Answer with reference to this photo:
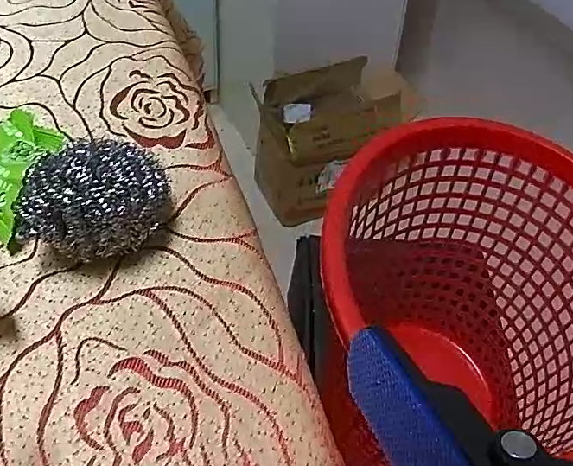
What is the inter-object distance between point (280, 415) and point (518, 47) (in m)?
1.955

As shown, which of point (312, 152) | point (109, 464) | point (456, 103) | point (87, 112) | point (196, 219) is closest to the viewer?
point (109, 464)

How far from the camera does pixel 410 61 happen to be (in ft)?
5.257

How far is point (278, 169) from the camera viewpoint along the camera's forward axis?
1049 millimetres

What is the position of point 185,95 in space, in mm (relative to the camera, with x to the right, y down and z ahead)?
(-55, -76, 285)

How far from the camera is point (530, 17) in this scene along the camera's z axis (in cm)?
189.0

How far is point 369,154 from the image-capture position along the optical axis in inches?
10.83

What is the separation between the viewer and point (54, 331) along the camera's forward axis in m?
0.187

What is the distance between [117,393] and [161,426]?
2.0 centimetres

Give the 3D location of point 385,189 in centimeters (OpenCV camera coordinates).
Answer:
(5.7, -2.3, 30.0)

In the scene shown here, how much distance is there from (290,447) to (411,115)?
0.970m

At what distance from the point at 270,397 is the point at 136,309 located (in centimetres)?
6.2

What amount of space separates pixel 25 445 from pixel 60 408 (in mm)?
19

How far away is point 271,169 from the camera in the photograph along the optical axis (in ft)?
3.554

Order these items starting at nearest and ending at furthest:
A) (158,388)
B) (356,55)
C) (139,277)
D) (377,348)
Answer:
(377,348), (158,388), (139,277), (356,55)

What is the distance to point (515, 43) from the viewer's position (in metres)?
1.780

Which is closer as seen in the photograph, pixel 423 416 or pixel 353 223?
pixel 423 416

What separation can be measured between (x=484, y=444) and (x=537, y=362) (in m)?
0.310

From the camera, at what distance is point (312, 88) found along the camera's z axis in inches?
42.32

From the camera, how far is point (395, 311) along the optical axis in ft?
1.321

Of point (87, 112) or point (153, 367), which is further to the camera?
point (87, 112)

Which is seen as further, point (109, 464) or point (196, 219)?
point (196, 219)

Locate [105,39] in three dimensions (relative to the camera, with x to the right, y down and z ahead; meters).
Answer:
(-0.115, -0.129, 0.321)
